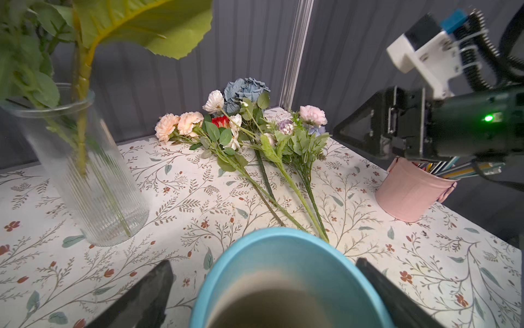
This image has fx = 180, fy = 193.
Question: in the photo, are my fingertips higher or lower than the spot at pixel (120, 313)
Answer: In the photo, the fingertips appear higher than the spot at pixel (120, 313).

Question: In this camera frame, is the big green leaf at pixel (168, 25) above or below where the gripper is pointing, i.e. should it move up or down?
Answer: Nudge it up.

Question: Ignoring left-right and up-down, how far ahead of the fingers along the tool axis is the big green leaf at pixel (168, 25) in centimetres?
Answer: 15.6 cm more.

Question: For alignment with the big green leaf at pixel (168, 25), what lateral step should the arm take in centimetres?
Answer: Estimate: 8.9 cm to the left.

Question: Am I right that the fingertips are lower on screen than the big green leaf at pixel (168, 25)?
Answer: Yes.

